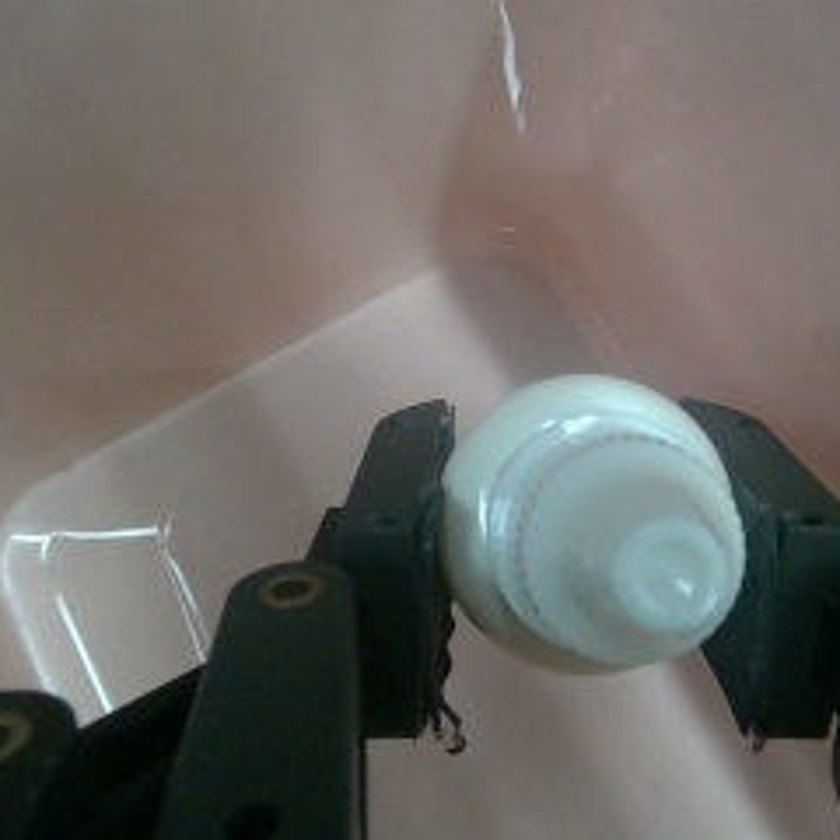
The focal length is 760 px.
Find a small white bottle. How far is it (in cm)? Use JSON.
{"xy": [586, 526], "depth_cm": 7.2}
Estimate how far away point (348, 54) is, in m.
0.100
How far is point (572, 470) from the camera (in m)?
0.075
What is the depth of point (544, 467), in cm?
7.7
